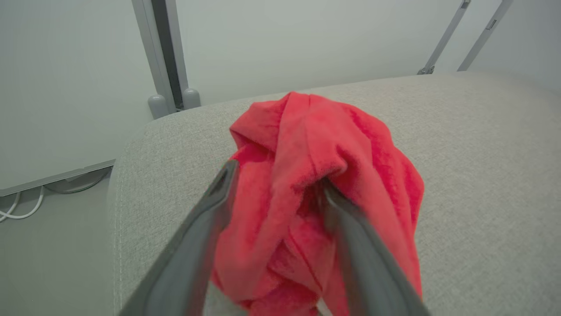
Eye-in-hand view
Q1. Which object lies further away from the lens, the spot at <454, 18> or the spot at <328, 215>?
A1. the spot at <454, 18>

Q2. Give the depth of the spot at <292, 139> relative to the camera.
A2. 3.8 inches

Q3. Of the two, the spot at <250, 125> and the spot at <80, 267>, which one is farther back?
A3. the spot at <80, 267>

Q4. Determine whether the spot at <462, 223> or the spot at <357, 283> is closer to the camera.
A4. the spot at <357, 283>

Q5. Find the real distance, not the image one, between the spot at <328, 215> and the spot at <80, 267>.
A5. 24.3 inches

